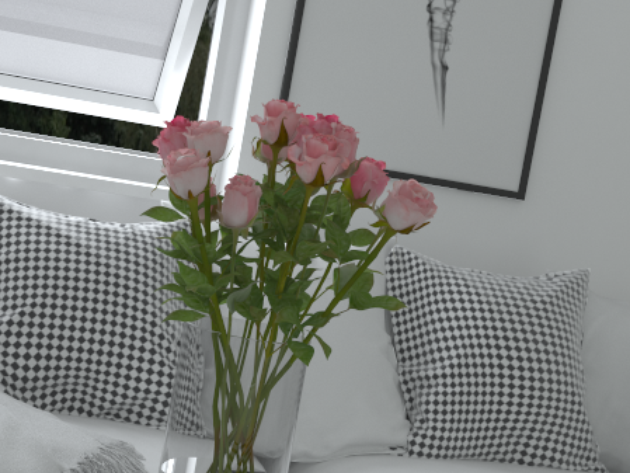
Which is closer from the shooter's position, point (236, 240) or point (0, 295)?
point (236, 240)

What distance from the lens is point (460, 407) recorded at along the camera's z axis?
2.72 meters

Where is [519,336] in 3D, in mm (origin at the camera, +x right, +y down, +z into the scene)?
(452, 222, 2820)

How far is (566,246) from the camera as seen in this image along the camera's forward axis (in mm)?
3467

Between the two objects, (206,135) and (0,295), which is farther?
(0,295)

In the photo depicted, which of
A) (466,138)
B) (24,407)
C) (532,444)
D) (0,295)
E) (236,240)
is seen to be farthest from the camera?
(466,138)

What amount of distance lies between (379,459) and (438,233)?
862mm

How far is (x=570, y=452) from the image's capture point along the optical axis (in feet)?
9.27

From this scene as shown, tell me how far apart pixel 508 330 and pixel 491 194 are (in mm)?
629

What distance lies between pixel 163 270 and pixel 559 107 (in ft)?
4.32

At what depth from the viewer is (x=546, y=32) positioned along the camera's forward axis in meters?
3.36

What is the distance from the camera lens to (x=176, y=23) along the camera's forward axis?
343 cm

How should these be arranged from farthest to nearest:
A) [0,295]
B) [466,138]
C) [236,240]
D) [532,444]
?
1. [466,138]
2. [532,444]
3. [0,295]
4. [236,240]

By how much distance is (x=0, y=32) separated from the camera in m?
3.34

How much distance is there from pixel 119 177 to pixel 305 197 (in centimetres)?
173

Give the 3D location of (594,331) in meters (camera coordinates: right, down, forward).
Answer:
(0.66, 0.23, 3.01)

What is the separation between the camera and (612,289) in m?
3.53

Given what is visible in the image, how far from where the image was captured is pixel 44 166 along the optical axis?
3.10 m

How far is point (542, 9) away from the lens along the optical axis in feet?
11.0

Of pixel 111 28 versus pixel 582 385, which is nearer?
pixel 582 385

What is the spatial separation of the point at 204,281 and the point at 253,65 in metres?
1.74

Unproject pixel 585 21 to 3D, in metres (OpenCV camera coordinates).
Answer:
(0.72, -0.57, 3.41)

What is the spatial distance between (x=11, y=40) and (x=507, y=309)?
1.53m
